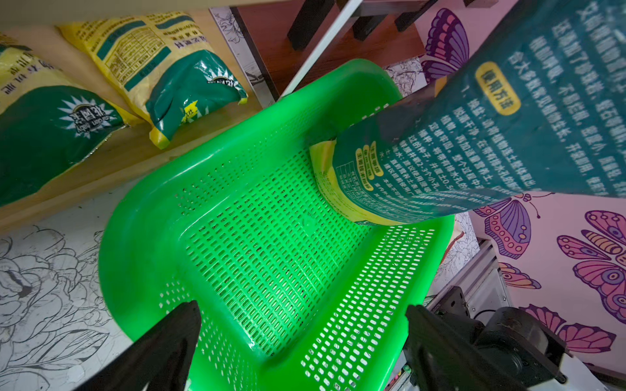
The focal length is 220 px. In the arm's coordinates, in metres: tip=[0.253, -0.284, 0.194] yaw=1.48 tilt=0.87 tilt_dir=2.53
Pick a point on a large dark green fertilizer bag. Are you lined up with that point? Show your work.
Large dark green fertilizer bag: pixel (522, 126)
Going straight down, the gripper lands at: (222, 277)
Error right in the image ≈ 0.109 m
Error up in the image ≈ 0.088 m
Image right, in the arm's axes = (cos(yaw), sin(yaw)) = (cos(1.48), sin(1.48)) = (0.091, 0.996)
Image up, in the arm's axes = (-sin(yaw), cos(yaw)) = (-0.996, 0.091)
Move = error right × image right + error up × image up = 0.109 × (0.091, 0.996) + 0.088 × (-0.996, 0.091) = (-0.078, 0.117) m
Goal = tip + move = (0.253, -0.284) + (-0.078, 0.117) = (0.175, -0.167) m
Distance to move = √((-0.078)² + 0.117²) = 0.141 m
Lined up (within 0.02 m)? 0.141 ≥ 0.02, so no
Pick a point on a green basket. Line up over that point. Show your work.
Green basket: pixel (225, 232)
Going straight down, the gripper lands at: (222, 277)
Error right in the image ≈ 0.000 m
Error up in the image ≈ 0.046 m
Image right, in the arm's axes = (cos(yaw), sin(yaw)) = (cos(1.48), sin(1.48)) = (0.091, 0.996)
Image up, in the arm's axes = (-sin(yaw), cos(yaw)) = (-0.996, 0.091)
Move = error right × image right + error up × image up = 0.000 × (0.091, 0.996) + 0.046 × (-0.996, 0.091) = (-0.046, 0.004) m
Goal = tip + move = (0.253, -0.284) + (-0.046, 0.004) = (0.207, -0.280) m
Distance to move = √((-0.046)² + 0.004²) = 0.046 m
Lined up before moving (within 0.02 m)? 0.046 ≥ 0.02, so no
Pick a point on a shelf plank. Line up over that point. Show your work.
Shelf plank: pixel (127, 156)
Going straight down, the gripper lands at: (222, 277)
Error right in the image ≈ -0.096 m
Error up in the image ≈ 0.104 m
Image right, in the arm's axes = (cos(yaw), sin(yaw)) = (cos(1.48), sin(1.48)) = (0.091, 0.996)
Image up, in the arm's axes = (-sin(yaw), cos(yaw)) = (-0.996, 0.091)
Move = error right × image right + error up × image up = -0.096 × (0.091, 0.996) + 0.104 × (-0.996, 0.091) = (-0.112, -0.086) m
Goal = tip + move = (0.253, -0.284) + (-0.112, -0.086) = (0.141, -0.370) m
Distance to move = √((-0.112)² + (-0.086)²) = 0.141 m
Lined up before moving (within 0.02 m)? 0.141 ≥ 0.02, so no
